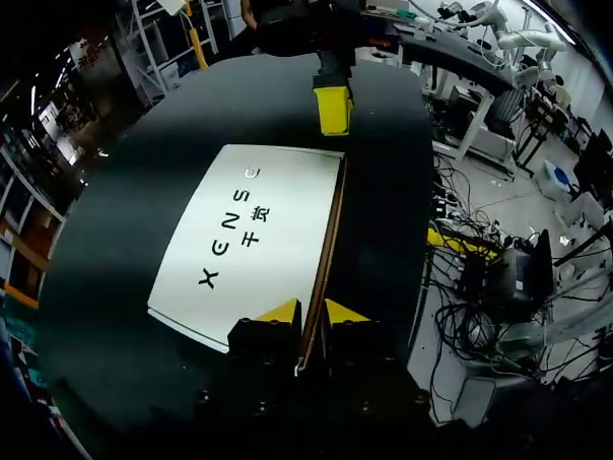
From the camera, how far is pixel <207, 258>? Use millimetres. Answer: ~163 millimetres
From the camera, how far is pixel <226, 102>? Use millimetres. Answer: ~355 millimetres
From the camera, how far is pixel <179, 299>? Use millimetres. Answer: ~148 millimetres
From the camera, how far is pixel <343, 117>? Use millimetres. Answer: ~144 millimetres
